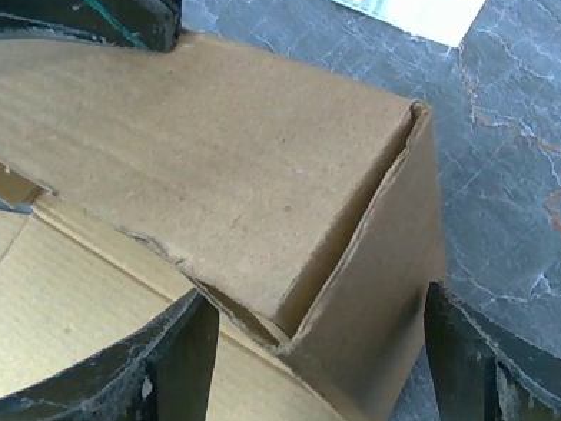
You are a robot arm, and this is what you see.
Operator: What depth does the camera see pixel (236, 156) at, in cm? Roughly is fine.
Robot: 11 cm.
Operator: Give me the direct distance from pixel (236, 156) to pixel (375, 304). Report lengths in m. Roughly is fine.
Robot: 0.04 m.
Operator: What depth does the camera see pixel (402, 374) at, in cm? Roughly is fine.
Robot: 16 cm.
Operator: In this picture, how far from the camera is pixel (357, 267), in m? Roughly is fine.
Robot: 0.10 m.
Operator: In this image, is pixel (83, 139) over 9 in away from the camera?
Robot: No.
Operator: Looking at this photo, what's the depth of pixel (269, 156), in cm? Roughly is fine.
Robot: 11 cm.
